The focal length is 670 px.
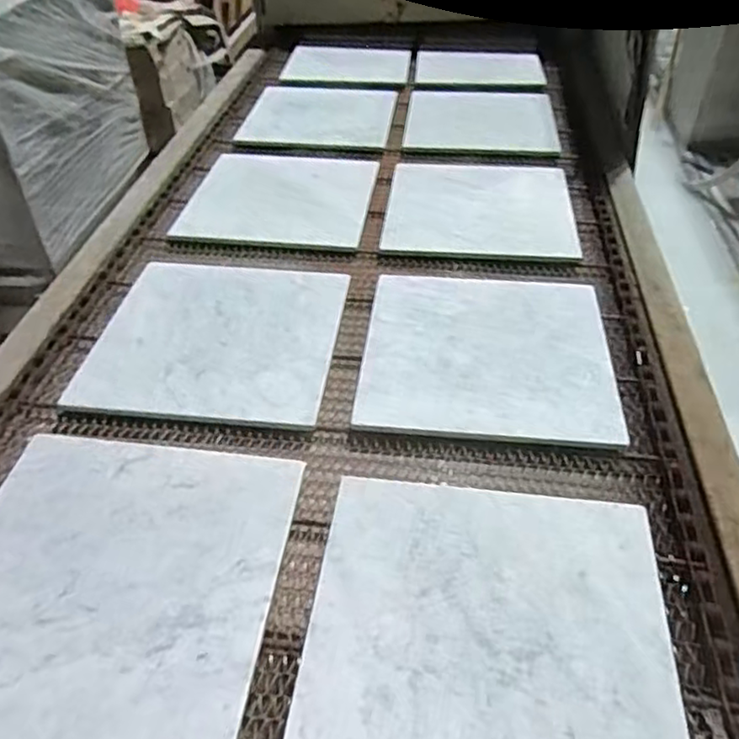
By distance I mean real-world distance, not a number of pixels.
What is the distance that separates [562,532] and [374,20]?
1537 mm

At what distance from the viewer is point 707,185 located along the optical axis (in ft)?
8.380

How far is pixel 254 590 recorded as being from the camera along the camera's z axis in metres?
0.597

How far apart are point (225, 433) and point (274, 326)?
0.613ft

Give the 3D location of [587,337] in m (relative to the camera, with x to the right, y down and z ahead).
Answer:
(0.274, -0.040, 0.837)

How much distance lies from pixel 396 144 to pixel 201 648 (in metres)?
1.012

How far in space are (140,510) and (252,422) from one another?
0.154 metres

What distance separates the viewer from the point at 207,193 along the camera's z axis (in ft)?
3.705

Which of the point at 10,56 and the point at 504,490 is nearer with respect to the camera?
the point at 504,490

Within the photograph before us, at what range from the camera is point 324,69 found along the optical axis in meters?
1.577

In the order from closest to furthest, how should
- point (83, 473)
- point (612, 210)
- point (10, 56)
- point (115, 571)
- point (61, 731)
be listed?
point (61, 731), point (115, 571), point (83, 473), point (612, 210), point (10, 56)

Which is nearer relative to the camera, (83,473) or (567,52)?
(83,473)

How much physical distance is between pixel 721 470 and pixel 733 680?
8.92 inches

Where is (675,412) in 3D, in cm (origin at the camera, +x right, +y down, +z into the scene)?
(34.8, 4.8, 75.9)

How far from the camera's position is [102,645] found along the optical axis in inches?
22.08

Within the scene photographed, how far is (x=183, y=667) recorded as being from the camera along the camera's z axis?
0.552 metres

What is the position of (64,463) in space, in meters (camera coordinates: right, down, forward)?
(-0.319, 0.098, 0.696)

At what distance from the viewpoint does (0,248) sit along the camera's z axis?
178.6 cm

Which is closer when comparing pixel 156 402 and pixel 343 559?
pixel 343 559

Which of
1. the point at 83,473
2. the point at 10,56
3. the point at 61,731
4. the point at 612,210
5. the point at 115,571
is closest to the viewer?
the point at 61,731

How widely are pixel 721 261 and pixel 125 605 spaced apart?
2.178 meters

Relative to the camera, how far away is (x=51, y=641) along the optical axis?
56.7 cm

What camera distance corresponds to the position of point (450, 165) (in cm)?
121.3
